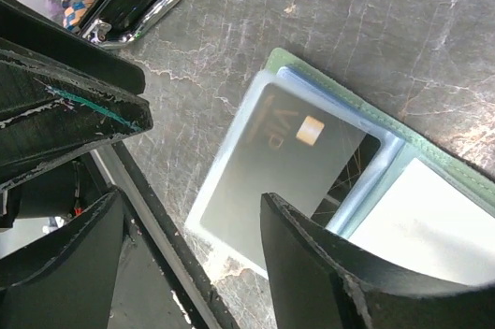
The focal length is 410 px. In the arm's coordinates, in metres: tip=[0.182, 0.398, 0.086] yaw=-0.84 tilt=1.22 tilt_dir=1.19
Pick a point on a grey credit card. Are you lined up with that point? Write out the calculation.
Grey credit card: at (297, 148)
Where the gripper would land if lowered vertically: (313, 200)
Offset right in the image ≈ 0.005 m, after correcting for the viewing angle (in raw pixels, the point is left of the landing spot)
Offset up in the image ≈ 0.024 m
Image right, in the arm's axes = (cos(yaw), sin(yaw)) = (cos(-0.84), sin(-0.84)) = (0.667, -0.745)
Image up, in the arm's axes = (-sin(yaw), cos(yaw)) = (0.745, 0.667)
Move = offset right × image right + offset up × image up = 0.005 × (0.667, -0.745) + 0.024 × (0.745, 0.667) = (0.021, 0.012) m
Target = tip + move = (0.182, 0.398) + (0.021, 0.012) = (0.203, 0.410) m
Length of the move = √(0.021² + 0.012²) = 0.024 m
Lined up (within 0.02 m)? 0.024 ≥ 0.02, so no
